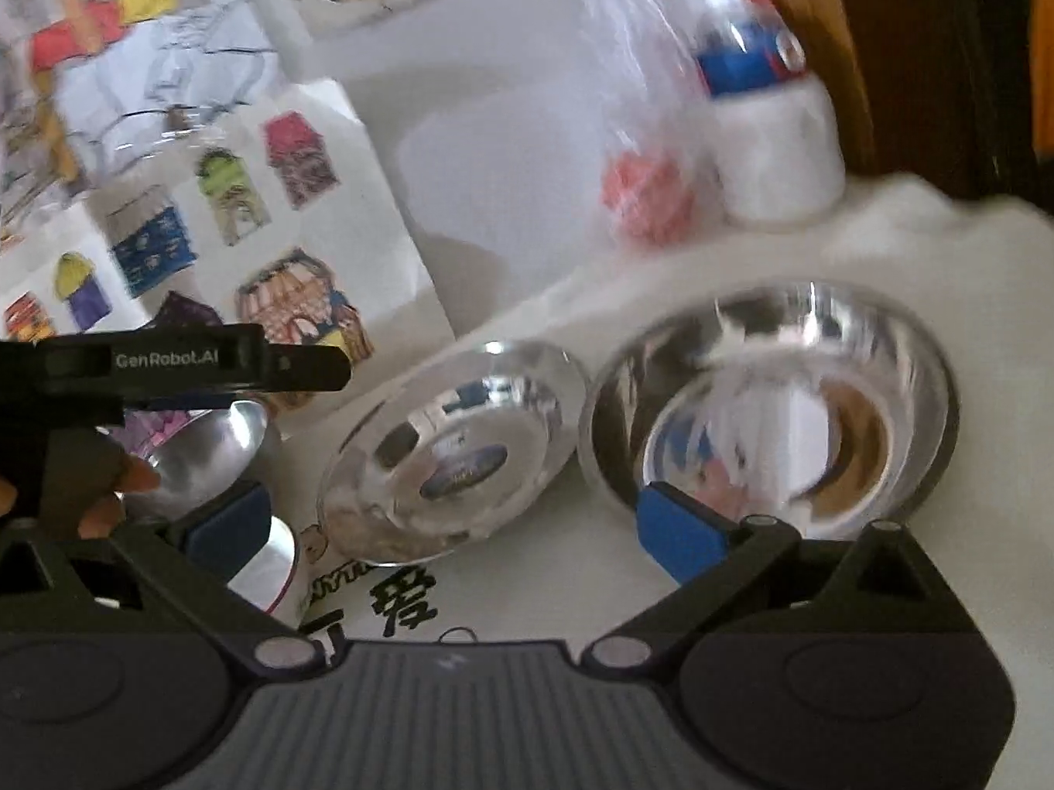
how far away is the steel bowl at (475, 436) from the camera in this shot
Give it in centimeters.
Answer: It's about 33.6 cm away.
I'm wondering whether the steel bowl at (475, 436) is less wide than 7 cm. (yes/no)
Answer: no
